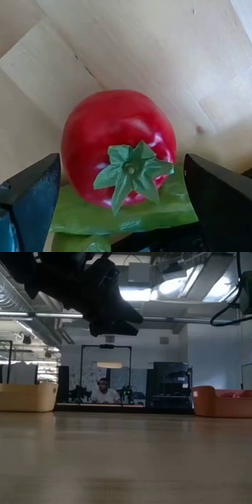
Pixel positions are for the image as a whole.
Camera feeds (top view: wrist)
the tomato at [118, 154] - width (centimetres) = 6
